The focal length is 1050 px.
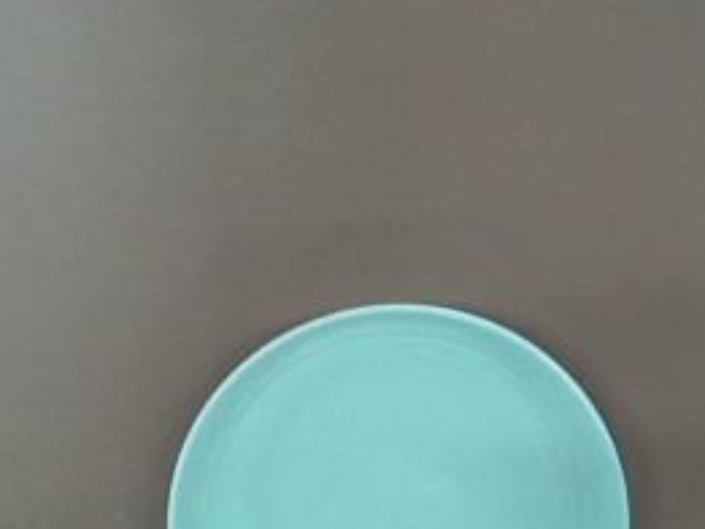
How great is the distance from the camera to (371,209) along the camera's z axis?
0.460m

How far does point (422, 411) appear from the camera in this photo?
46.4cm

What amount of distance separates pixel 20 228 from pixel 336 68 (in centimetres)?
15.6

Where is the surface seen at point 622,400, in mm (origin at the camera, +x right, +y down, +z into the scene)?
(122, 61, 461)

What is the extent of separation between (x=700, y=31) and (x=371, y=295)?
18.4cm

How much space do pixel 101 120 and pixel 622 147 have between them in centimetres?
22.7

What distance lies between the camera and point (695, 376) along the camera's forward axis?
0.458 metres

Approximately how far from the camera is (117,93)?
18.22 inches

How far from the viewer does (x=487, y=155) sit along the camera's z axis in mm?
455

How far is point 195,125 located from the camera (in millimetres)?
462

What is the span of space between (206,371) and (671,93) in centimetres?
23.9

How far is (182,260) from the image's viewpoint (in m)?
0.468

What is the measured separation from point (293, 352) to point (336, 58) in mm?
129

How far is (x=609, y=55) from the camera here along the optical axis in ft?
1.466

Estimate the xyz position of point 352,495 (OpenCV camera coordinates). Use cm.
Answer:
(0.1, 10.4, 47.0)

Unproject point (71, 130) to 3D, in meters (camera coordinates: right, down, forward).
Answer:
(-0.121, -0.058, 0.466)

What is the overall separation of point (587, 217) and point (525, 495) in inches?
5.02

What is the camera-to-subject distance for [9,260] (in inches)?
18.64
